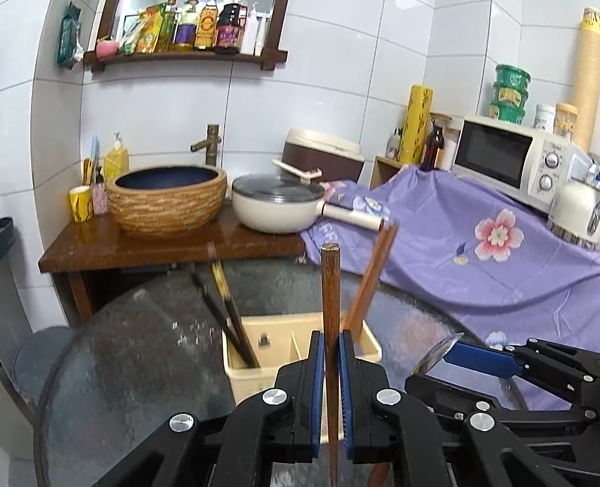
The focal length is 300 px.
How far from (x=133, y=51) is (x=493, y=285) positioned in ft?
4.409

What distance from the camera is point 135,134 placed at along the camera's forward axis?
972mm

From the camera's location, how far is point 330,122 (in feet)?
3.991

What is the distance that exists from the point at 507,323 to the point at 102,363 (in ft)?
2.901

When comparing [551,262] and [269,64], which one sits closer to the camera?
[551,262]

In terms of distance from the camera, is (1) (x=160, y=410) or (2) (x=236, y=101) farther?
(2) (x=236, y=101)

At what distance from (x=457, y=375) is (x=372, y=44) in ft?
4.271

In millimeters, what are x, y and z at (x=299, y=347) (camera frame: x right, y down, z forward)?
(-2, 112, 312)

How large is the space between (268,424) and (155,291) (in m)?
0.587

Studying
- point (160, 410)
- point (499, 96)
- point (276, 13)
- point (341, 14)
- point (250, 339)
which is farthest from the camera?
point (341, 14)

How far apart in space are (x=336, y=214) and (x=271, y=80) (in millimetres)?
634

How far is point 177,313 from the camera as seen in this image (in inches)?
20.49

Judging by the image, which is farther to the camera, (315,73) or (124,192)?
(315,73)

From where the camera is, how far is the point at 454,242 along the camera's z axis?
0.862 metres

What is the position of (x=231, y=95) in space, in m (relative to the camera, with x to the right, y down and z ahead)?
(-0.274, -0.566, 1.041)

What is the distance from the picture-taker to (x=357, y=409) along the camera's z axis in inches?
2.87

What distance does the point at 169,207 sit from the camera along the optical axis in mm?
726

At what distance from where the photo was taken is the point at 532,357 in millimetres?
140

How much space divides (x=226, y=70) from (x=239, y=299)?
2.883 feet

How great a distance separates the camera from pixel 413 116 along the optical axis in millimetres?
1134

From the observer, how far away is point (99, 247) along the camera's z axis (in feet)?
2.315

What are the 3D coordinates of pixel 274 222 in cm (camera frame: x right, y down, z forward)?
(-7.1, -5.7, 83.8)

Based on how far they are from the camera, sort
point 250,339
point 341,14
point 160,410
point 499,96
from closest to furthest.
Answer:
1. point 250,339
2. point 160,410
3. point 499,96
4. point 341,14
